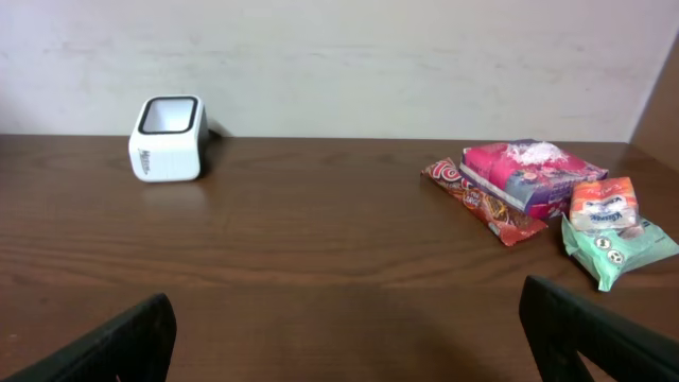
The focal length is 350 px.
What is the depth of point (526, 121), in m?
0.604
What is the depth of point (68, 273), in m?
0.327
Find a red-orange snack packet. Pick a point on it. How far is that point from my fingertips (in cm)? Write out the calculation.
Where the fingertips would meet: pixel (335, 316), depth ~ 9.5 cm
Red-orange snack packet: pixel (512, 226), depth ~ 37.6 cm
Ahead = object depth - fingertip depth = 37.6 - 9.5 = 28.1 cm
Right of the fingertips ~ 19.4 cm
Down from the fingertips ~ 0.6 cm
Straight-line distance = sqrt(ahead**2 + right**2 + down**2) = sqrt(28.1**2 + 19.4**2 + 0.6**2) = 34.2 cm
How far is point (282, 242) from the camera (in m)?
0.373
